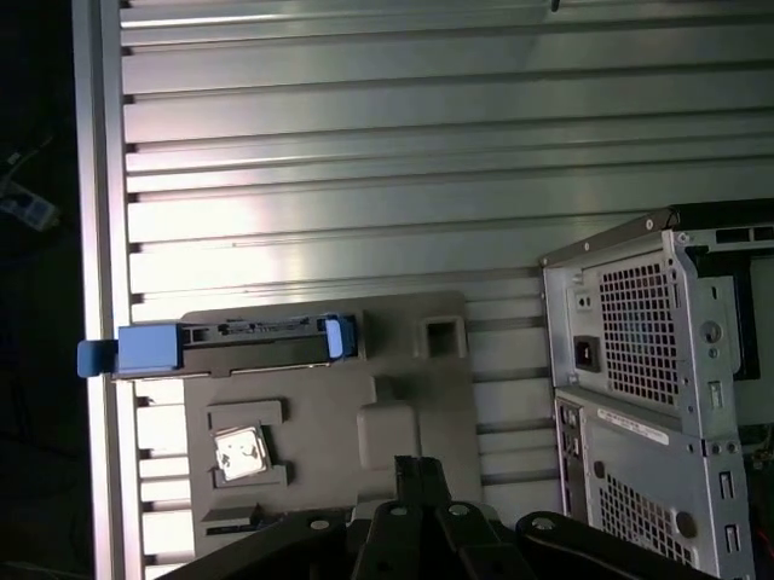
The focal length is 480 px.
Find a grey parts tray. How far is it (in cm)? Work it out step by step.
Position in the image: (334, 423)
Edge pixels: (188, 434), (475, 409)
Size in pixels = √((475 − 188)² + (434 − 409)²) = 288 px
Physical size ≈ 21.7 cm
Depth = focal length × physical size / size in pixels = 480 × 21.7 / 288 = 36.2 cm
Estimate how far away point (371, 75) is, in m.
0.383
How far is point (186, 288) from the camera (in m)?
0.370
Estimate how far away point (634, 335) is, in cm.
27.7
